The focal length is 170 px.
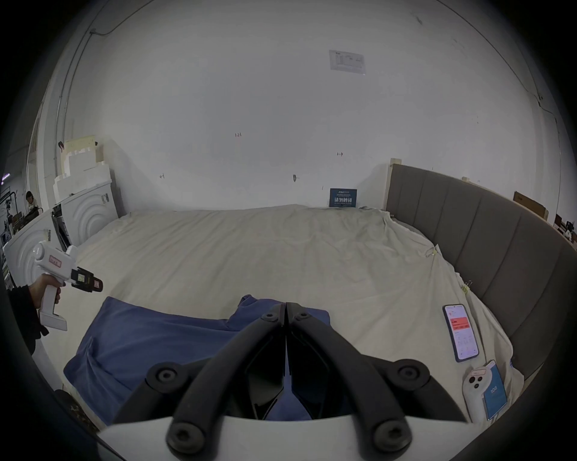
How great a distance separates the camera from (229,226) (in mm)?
765

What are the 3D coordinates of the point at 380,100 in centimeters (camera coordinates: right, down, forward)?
(55.9, -80.2, 74.6)

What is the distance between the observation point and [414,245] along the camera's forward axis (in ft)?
1.75

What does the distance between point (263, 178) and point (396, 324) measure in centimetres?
96.7

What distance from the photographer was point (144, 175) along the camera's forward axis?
0.99 m

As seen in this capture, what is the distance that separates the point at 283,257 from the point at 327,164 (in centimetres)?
68.3

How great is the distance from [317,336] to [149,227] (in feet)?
3.52

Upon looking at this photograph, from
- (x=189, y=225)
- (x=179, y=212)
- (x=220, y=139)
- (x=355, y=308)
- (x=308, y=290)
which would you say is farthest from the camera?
(x=179, y=212)

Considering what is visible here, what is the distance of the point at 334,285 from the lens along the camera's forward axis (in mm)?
415

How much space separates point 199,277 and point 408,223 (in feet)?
2.87

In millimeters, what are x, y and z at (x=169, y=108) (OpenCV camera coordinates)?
(-823, -847, 786)

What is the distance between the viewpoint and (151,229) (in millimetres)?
739

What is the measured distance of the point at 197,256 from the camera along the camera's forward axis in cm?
53.7

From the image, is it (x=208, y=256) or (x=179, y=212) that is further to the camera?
(x=179, y=212)

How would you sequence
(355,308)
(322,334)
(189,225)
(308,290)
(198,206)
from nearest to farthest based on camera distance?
(322,334), (355,308), (308,290), (189,225), (198,206)

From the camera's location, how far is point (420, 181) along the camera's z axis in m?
0.58

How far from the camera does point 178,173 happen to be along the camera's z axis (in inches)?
39.08

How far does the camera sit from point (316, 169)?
96.7cm

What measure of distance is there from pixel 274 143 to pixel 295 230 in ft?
1.84

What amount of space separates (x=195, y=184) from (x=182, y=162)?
191mm

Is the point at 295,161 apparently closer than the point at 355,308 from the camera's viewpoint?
No

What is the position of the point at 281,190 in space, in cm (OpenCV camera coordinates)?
(-4.8, -25.1, 102.8)
